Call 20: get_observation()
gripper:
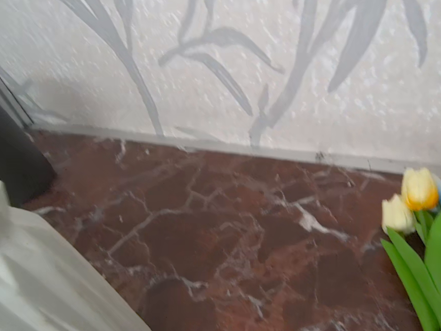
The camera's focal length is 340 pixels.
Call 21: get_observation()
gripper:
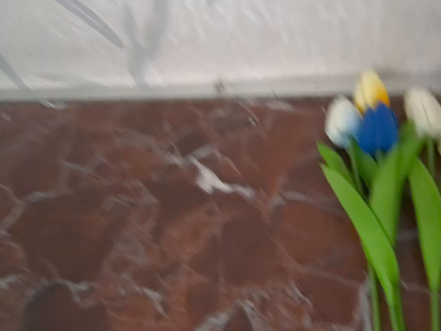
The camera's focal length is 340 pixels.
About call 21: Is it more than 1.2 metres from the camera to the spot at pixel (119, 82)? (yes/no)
No.

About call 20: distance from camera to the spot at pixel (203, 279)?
It's roughly 0.420 metres from the lens.

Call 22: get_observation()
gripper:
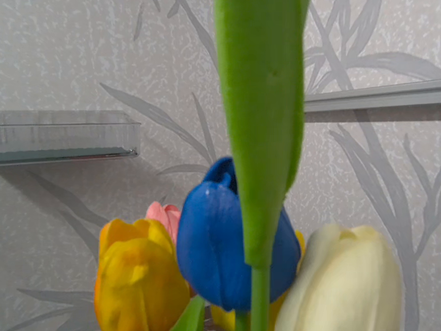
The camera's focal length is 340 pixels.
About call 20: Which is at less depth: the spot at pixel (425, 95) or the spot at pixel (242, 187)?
The spot at pixel (425, 95) is in front.

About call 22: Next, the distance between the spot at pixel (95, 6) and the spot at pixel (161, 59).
I'd say 0.145 metres.

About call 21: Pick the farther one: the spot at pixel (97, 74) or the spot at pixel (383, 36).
The farther one is the spot at pixel (97, 74).

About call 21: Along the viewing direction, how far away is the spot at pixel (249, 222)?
I'd estimate 0.333 metres.

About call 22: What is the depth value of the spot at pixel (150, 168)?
Depth: 0.745 metres.

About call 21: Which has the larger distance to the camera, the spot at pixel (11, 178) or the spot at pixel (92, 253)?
I'd go with the spot at pixel (11, 178).

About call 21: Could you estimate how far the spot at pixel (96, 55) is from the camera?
The depth is 0.470 metres.

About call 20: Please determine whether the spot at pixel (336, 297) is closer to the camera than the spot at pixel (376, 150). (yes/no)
Yes.

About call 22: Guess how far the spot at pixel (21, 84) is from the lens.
The camera is 0.629 metres from the spot at pixel (21, 84).

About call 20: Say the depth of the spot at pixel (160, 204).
It's about 0.531 metres away.

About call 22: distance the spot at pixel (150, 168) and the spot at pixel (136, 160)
I'd say 0.033 metres.

